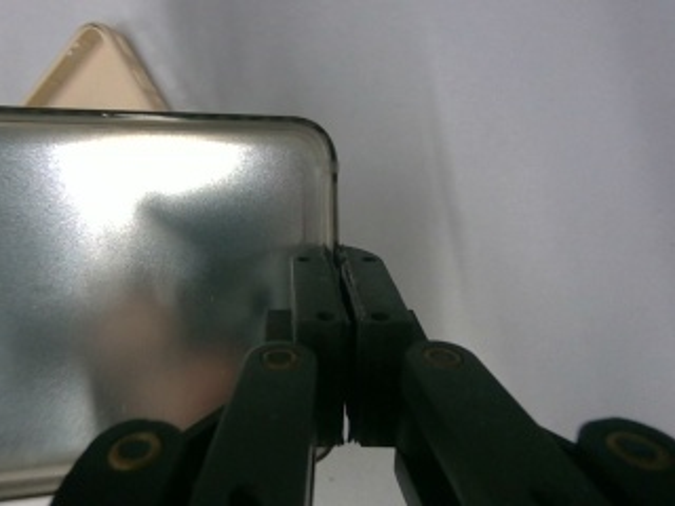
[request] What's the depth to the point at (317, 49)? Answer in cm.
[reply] The estimated depth of the point at (317, 49) from the camera is 17.2 cm.
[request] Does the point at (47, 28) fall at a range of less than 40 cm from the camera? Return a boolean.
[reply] true
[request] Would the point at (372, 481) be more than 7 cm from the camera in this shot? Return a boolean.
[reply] true
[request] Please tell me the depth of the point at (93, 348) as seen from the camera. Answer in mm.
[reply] Seen from the camera, the point at (93, 348) lies at a depth of 110 mm.
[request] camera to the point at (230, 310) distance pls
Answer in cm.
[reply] The point at (230, 310) appears at a camera distance of 11.2 cm.
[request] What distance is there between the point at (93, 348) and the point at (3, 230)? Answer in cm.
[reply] From the point at (93, 348) to the point at (3, 230) it is 3.5 cm.
